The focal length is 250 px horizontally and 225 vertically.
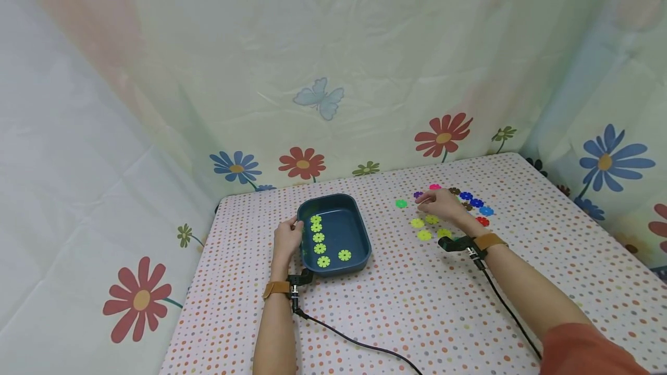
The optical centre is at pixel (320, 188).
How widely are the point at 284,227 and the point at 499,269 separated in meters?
0.435

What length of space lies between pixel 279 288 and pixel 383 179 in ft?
1.638

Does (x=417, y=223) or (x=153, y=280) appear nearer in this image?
(x=153, y=280)

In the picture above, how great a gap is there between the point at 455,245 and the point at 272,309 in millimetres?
389

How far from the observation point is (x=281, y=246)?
55.9 cm

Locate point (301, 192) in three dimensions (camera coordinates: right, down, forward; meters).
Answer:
(-0.065, 0.016, 0.854)

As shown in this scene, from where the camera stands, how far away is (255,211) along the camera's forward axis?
2.724 feet

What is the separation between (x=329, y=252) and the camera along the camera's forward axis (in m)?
0.649

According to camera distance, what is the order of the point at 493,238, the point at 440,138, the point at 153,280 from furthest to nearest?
the point at 440,138
the point at 153,280
the point at 493,238

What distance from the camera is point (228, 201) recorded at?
2.912ft

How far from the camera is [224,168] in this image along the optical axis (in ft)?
2.594

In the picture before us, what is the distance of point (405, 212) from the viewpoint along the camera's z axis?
69.5 centimetres

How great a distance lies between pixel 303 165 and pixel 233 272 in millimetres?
403

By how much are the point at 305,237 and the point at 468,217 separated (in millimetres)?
395

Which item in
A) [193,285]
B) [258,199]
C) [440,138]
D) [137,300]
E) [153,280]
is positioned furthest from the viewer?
[258,199]

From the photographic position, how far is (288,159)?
2.545 feet

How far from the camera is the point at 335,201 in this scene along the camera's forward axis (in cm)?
76.8

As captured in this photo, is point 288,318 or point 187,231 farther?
point 187,231

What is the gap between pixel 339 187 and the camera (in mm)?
822

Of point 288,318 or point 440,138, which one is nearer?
point 288,318

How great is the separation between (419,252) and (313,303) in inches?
11.24

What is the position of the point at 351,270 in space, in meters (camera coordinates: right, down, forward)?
(0.076, 0.222, 0.602)

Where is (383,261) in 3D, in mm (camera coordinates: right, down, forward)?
(155, 197, 602)
